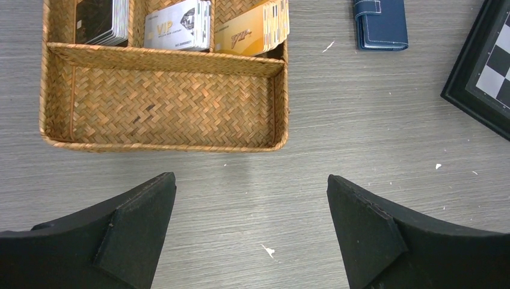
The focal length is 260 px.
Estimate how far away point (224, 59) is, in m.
0.291
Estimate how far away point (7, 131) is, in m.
0.301
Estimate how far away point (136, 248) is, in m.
0.099
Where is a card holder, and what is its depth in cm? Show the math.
Position in the image: (379, 14)
Opposite edges: (356, 25), (406, 25)
Apparent span = 406 − 356 = 50 px
Physical span ≈ 7.4 cm
Distance from the camera = focal length × physical span / apparent span = 260 × 7.4 / 50 = 38.5 cm
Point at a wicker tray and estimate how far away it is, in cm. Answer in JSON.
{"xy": [133, 97], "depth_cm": 32.3}
